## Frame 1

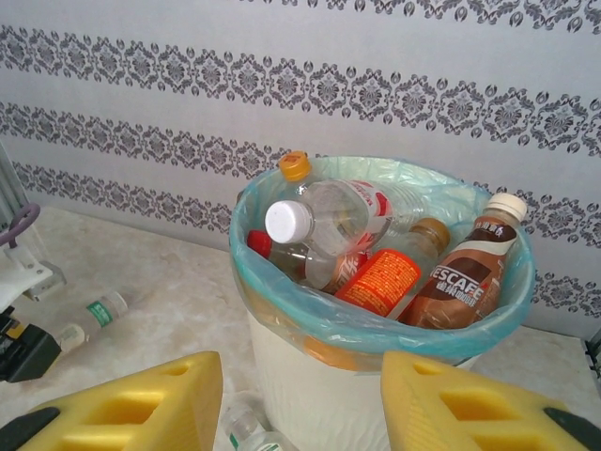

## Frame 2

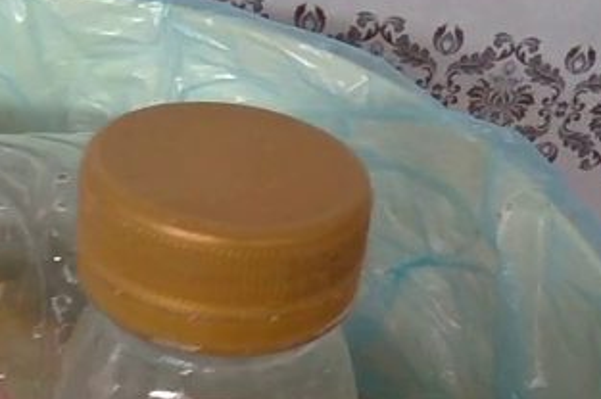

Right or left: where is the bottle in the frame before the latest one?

Right.

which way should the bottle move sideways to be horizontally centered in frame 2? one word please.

Right.

